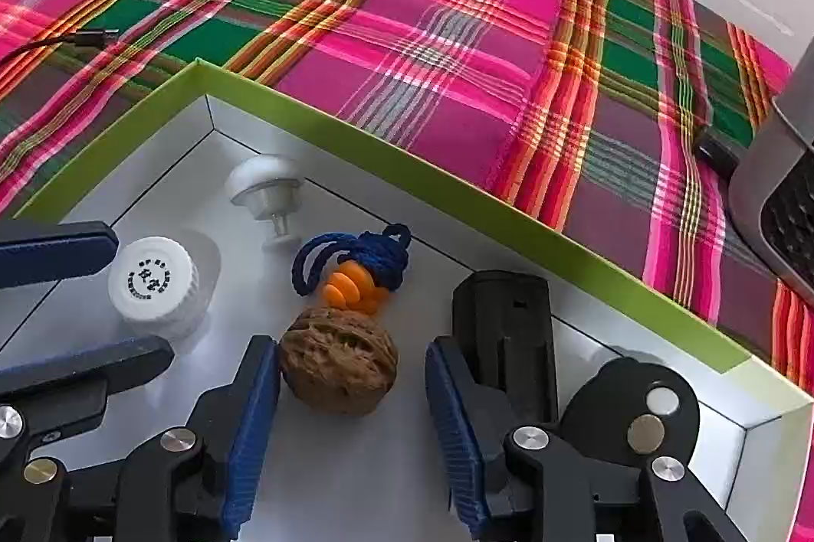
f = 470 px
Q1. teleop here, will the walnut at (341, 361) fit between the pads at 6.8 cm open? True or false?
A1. True.

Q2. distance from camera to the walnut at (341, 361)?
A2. Close to 10.8 cm.

